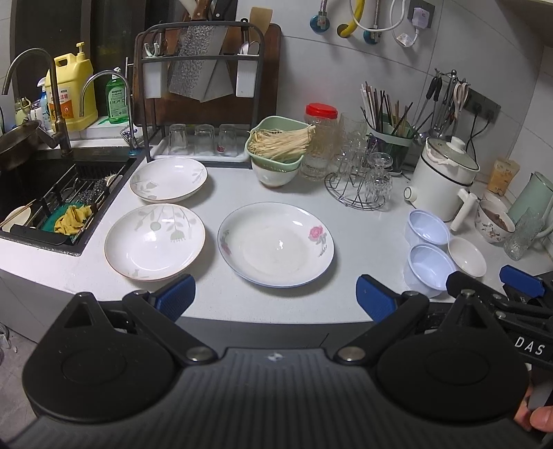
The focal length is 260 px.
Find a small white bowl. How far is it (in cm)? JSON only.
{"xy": [467, 256], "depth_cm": 49.3}
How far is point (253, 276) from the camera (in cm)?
40.7
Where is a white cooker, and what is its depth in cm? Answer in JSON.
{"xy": [443, 178], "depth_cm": 54.3}
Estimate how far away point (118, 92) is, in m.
0.682
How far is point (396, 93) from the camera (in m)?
0.701
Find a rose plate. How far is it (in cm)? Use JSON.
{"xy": [275, 244], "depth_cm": 47.8}
